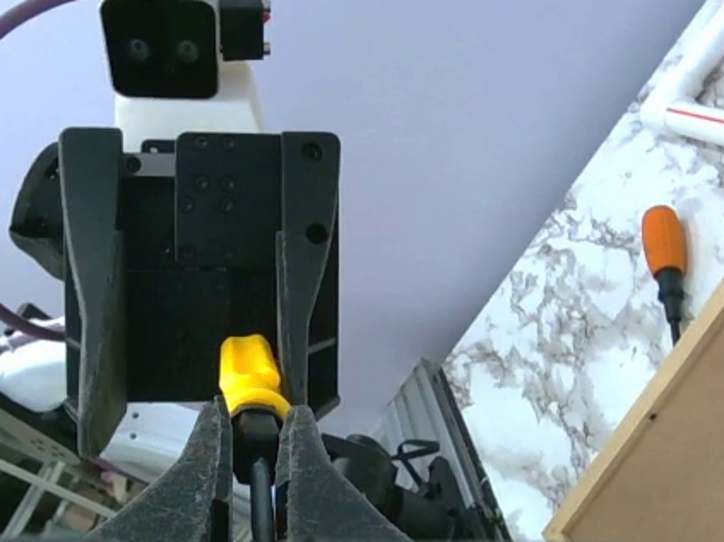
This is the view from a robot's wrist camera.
Input: Find the depth of the spot at pixel 43,301. (Unit: inches)
Output: It's roughly 30.0 inches from the lens.
Input: Along the viewing direction, how far away is the spot at pixel 445,315 in inches?
Output: Looks like 32.9 inches.
Input: Estimate depth: the spot at pixel 310,50. (Unit: inches)
Output: Close to 28.6 inches.
